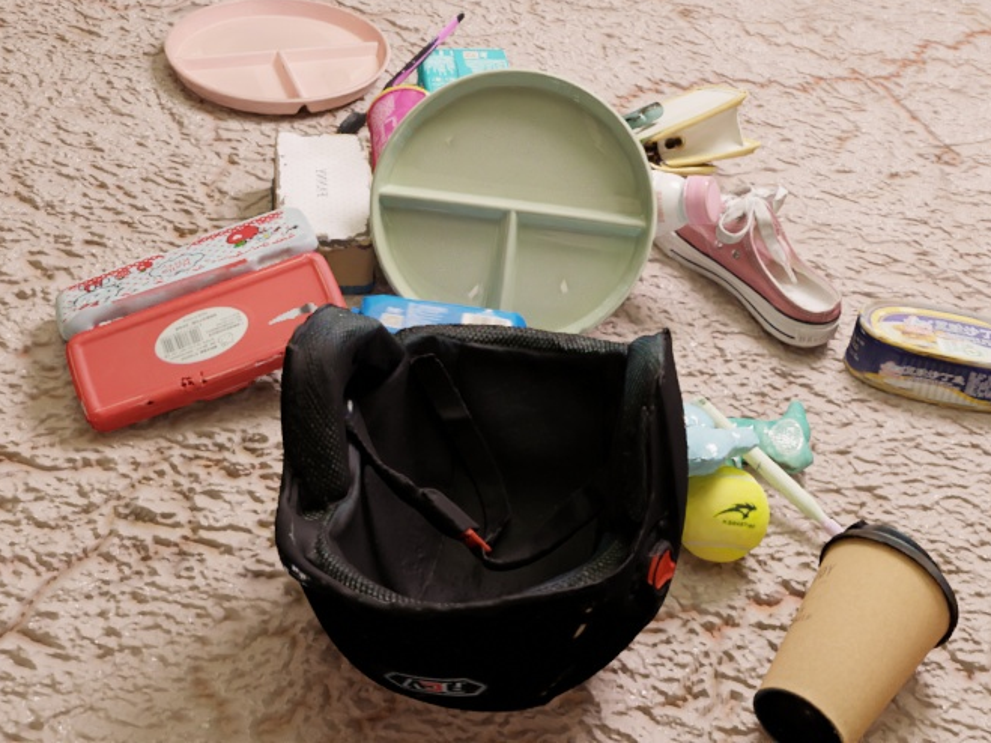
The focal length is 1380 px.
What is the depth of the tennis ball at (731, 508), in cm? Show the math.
Edge pixels: (726, 464), (726, 562)
Actual size across the line of sight ≈ 6.6 cm
Size in pixels = 562 - 464 = 98 px
Distance = focal length · actual size / size in pixels = 1380 · 6.6 / 98 = 92.9 cm
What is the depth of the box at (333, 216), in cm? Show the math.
Edge pixels: (335, 133), (345, 294)
Actual size across the line of sight ≈ 13.8 cm
Size in pixels = √((345 - 335)² + (294 - 133)²) = 161 px
Distance = focal length · actual size / size in pixels = 1380 · 13.8 / 161 = 118.3 cm
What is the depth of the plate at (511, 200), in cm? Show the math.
Edge pixels: (369, 203), (655, 203)
Actual size across the line of sight ≈ 22.9 cm
Size in pixels = 655 - 369 = 286 px
Distance = focal length · actual size / size in pixels = 1380 · 22.9 / 286 = 110.5 cm
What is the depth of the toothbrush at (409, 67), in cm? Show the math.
Edge pixels: (340, 133), (464, 19)
Actual size across the line of sight ≈ 16.8 cm
Size in pixels = √((464 - 340)² + (133 - 19)²) = 168 px
Distance = focal length · actual size / size in pixels = 1380 · 16.8 / 168 = 138.0 cm
